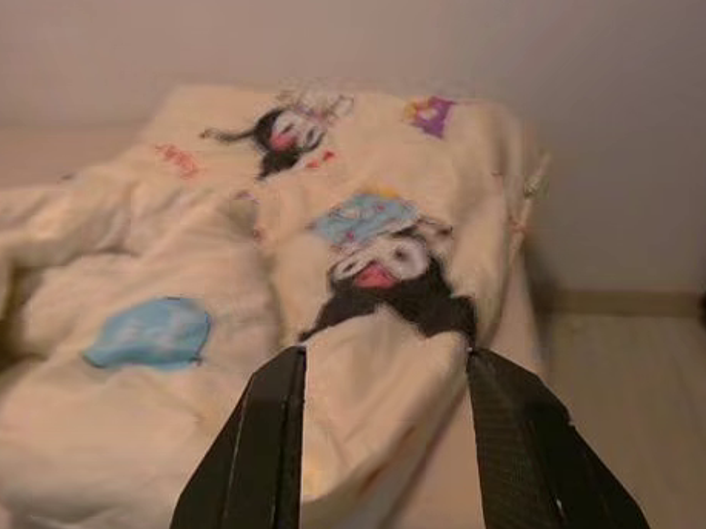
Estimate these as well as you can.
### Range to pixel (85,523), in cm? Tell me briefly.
38.7 cm from the camera.

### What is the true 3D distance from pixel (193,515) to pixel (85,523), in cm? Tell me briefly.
Somewhere around 37.6 cm.

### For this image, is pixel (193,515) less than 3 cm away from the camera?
No

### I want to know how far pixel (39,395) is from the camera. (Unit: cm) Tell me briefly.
Estimated at 43.9 cm.

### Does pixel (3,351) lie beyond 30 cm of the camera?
Yes

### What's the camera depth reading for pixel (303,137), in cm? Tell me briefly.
About 98.2 cm from the camera.

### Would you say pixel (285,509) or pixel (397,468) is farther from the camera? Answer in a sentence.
That's pixel (397,468).

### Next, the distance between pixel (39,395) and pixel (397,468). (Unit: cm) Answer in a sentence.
My estimate is 26.5 cm.

